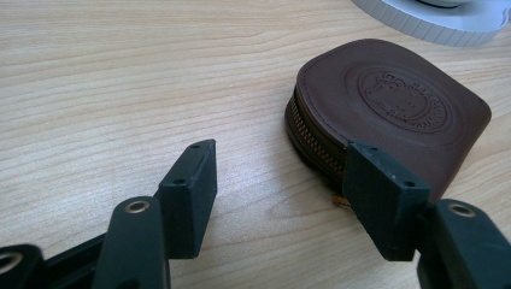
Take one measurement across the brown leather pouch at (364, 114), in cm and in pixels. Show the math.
Physical span ≈ 8.5 cm
Edges: (299, 71), (454, 175)
Span in the image = sqrt((454 - 299)^2 + (175 - 71)^2) = 187 px
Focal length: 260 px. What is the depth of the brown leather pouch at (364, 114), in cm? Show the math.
Depth = focal length * physical span / span in the image = 260 * 8.5 / 187 = 11.8 cm
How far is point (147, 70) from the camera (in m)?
0.155
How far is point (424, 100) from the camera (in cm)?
13.6
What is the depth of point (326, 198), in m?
0.128
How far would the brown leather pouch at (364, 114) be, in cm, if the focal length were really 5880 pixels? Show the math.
Depth = focal length * physical span / span in the image = 5880 * 8.5 / 187 = 267.3 cm
